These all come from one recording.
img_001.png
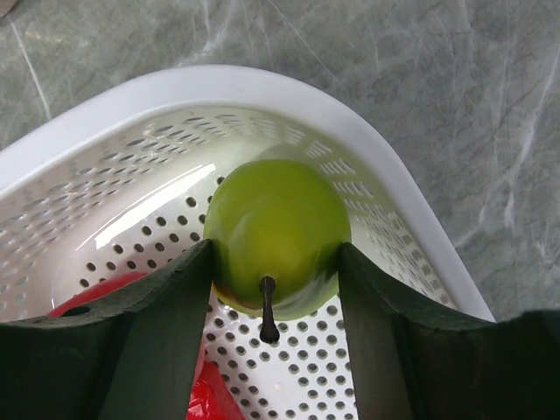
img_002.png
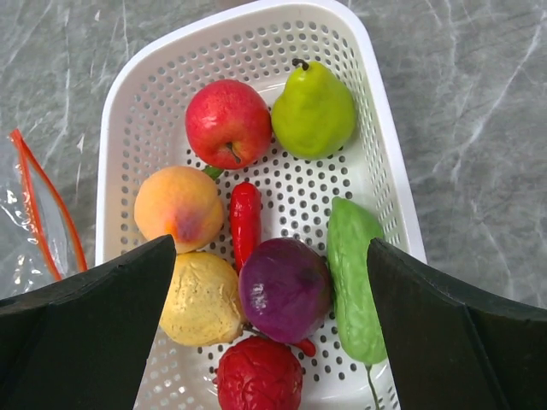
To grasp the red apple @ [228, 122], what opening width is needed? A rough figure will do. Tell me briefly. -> Side to side, the width of the red apple @ [228, 122] is about 0.07 metres.
